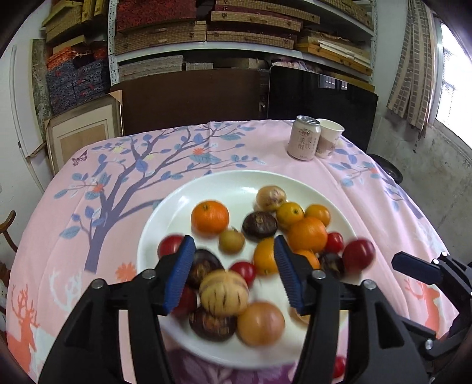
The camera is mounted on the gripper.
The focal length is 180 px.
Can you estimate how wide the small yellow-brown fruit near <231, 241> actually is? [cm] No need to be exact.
3
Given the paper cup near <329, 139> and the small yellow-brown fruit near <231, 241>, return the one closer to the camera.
small yellow-brown fruit
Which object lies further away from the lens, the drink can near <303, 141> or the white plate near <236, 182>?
drink can
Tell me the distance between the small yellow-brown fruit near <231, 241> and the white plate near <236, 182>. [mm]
107
